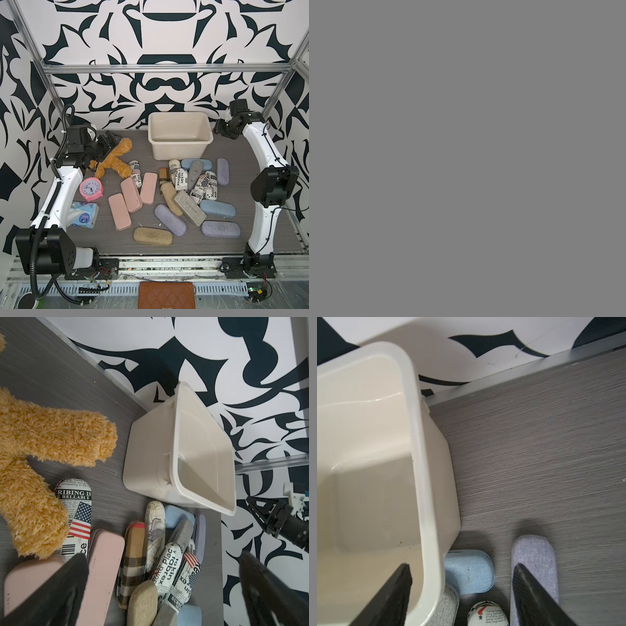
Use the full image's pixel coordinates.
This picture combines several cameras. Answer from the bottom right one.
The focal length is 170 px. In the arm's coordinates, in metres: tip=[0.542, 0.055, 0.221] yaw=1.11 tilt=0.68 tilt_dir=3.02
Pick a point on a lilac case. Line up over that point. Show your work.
Lilac case: pixel (533, 552)
Spot straight below the gripper: (499, 526)
Gap right in the picture: about 0.050 m
Gap up in the picture: about -0.029 m
Picture right, in the arm's axes = (cos(yaw), sin(yaw)) = (cos(1.11), sin(1.11)) = (0.445, 0.896)
Picture up, in the arm's axes = (-sin(yaw), cos(yaw)) = (-0.896, 0.445)
Move = gap right * picture right + gap up * picture up = 0.050 * (0.445, 0.896) + (-0.029) * (-0.896, 0.445) = (0.048, 0.032) m
Goal = tip + move = (0.542, 0.055) + (0.048, 0.032) = (0.590, 0.087) m
Length of the move = sqrt(0.048^2 + 0.032^2) = 0.058 m
Lined up before the move (within 0.02 m)? 0.058 >= 0.02, so no
